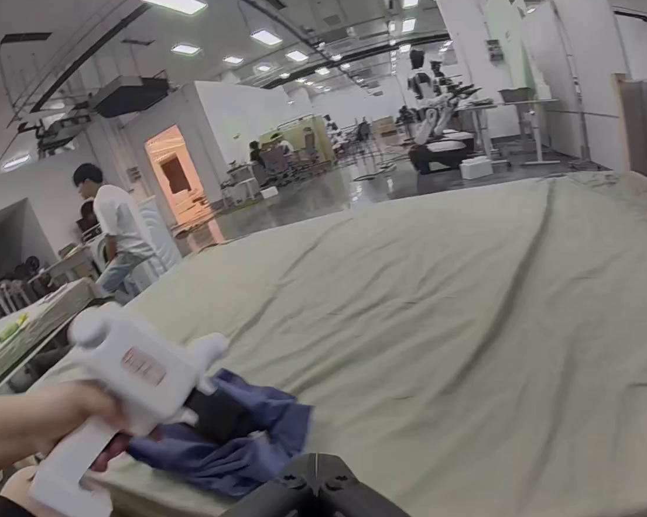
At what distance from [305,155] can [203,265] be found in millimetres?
6516

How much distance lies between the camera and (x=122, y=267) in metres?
2.029

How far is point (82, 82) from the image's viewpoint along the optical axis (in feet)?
19.390

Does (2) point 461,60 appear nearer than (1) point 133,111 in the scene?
Yes

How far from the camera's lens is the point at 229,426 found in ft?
0.972

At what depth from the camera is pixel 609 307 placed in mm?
360

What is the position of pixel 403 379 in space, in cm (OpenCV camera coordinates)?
(9.6, 14.1, 36.9)

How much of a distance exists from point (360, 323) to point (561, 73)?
3.903m

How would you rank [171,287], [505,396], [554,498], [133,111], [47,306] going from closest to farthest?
1. [554,498]
2. [505,396]
3. [171,287]
4. [47,306]
5. [133,111]

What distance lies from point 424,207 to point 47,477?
1088mm

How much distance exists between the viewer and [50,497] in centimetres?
16.7

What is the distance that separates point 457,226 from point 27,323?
2009 mm

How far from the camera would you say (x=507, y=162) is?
3422mm

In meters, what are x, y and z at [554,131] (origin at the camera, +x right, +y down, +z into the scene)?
(2.835, -1.714, 3.384)

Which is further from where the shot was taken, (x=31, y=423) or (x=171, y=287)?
(x=171, y=287)

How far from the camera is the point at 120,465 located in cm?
34.6

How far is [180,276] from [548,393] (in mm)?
1231

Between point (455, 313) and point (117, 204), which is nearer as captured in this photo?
point (455, 313)

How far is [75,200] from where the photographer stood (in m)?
6.423

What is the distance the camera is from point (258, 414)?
324 mm

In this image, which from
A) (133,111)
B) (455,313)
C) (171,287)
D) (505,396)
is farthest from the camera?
(133,111)

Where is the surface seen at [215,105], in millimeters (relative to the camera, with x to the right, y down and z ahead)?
(-2443, -3645, 7096)

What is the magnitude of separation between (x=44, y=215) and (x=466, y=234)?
808.0 cm
